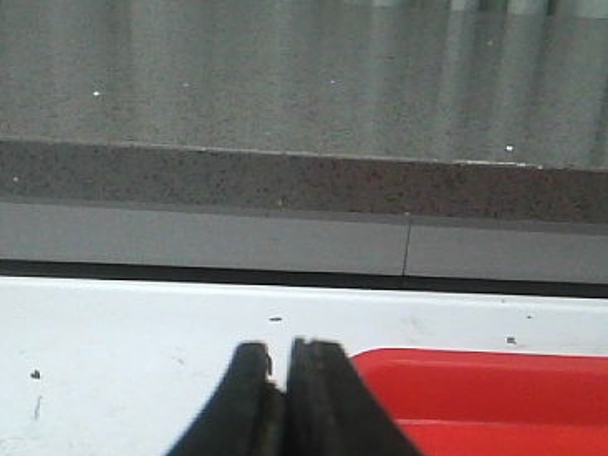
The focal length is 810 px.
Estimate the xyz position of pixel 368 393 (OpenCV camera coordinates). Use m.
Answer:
(0.008, 0.021, 0.103)

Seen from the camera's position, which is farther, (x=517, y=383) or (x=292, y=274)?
(x=292, y=274)

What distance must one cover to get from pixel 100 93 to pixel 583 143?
1.155 feet

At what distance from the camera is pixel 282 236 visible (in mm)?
545

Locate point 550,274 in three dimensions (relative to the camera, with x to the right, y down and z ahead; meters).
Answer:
(0.171, 0.032, 0.568)

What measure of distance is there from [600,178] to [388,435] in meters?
0.471

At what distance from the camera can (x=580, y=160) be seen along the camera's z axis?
53.6cm

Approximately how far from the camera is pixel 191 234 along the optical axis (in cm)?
54.2

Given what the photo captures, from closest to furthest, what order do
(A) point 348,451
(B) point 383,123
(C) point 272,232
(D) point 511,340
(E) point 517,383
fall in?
(A) point 348,451 → (E) point 517,383 → (D) point 511,340 → (C) point 272,232 → (B) point 383,123

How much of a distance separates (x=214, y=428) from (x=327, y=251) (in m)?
0.460

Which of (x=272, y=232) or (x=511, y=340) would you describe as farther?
(x=272, y=232)

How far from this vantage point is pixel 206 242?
1.790ft

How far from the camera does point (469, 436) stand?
413 mm

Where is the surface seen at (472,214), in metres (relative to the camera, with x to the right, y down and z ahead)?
(0.111, -0.009, 0.533)

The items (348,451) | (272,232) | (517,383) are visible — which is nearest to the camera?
(348,451)

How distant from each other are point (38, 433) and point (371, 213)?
24.5 centimetres

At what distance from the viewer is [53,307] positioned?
51.0 centimetres

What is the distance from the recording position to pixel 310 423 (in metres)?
0.098

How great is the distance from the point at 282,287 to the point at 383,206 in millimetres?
89

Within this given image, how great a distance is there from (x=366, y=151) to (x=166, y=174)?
12.9cm

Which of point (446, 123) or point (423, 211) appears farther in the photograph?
point (446, 123)

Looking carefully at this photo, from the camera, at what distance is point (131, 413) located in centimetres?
41.6

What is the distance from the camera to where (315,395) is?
0.101 meters
